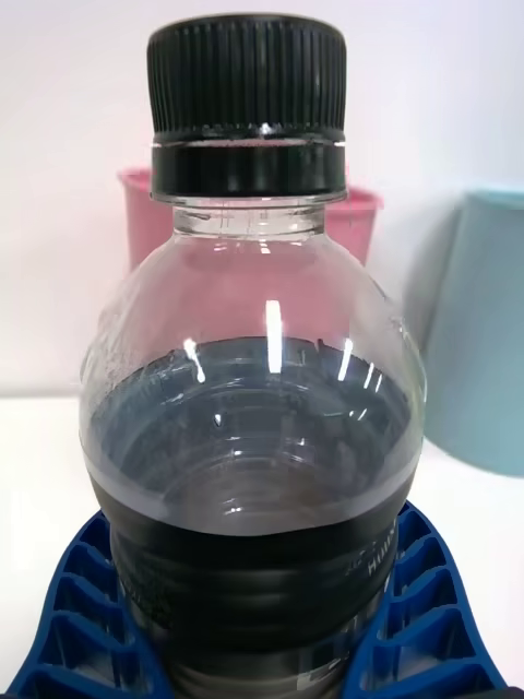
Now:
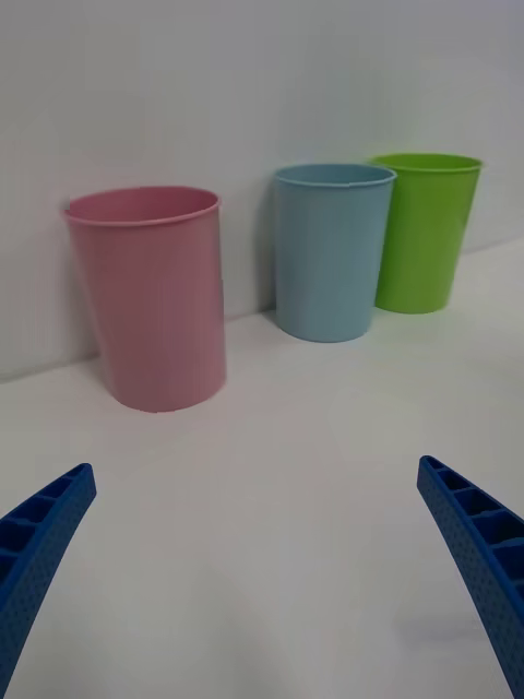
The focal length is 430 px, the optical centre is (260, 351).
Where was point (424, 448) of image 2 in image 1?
out of view
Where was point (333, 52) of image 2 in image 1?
out of view
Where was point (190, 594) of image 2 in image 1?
out of view
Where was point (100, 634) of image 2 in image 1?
out of view
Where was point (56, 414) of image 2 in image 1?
[58, 468]
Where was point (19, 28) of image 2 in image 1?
out of view
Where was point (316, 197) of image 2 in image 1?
out of view
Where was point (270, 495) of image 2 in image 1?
out of view
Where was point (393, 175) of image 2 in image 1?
out of view
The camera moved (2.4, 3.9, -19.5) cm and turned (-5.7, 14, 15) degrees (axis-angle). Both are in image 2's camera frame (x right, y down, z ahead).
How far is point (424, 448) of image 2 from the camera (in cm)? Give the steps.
In image 1: out of view, so can't triangulate
Estimated depth ~ 43.1 cm
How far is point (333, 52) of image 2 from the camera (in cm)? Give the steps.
In image 1: out of view, so can't triangulate
Estimated depth ~ 57.1 cm
